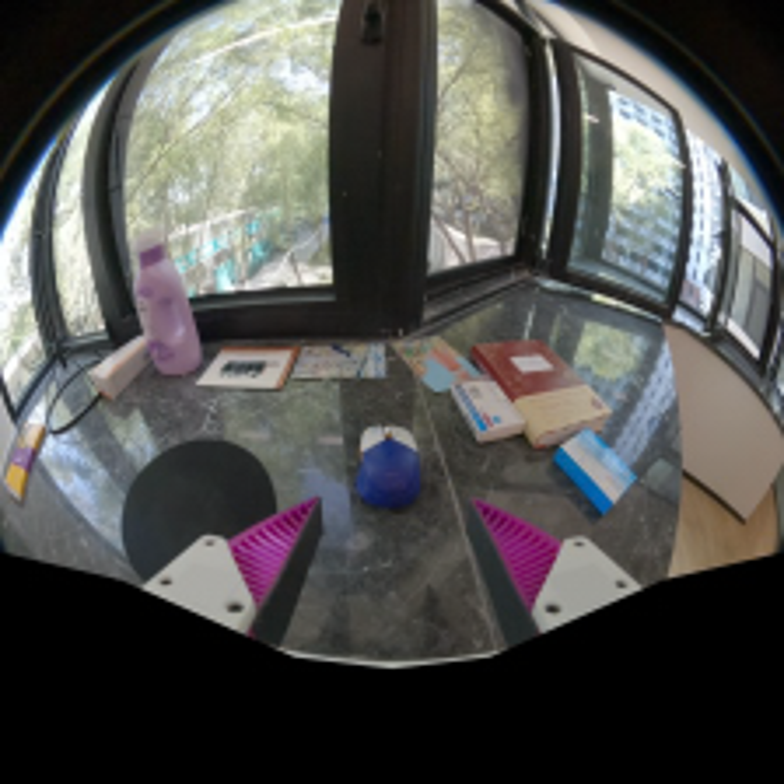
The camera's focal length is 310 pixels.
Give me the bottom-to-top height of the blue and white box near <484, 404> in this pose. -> 2.2 centimetres.
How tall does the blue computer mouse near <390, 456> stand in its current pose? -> 4.1 centimetres.
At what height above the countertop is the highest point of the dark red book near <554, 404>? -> 3.3 centimetres.
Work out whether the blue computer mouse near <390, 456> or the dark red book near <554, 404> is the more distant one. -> The dark red book.
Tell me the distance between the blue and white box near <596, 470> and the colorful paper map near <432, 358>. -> 32.1 centimetres.
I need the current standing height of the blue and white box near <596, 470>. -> 2.8 centimetres.
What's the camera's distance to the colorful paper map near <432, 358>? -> 51.9 centimetres.
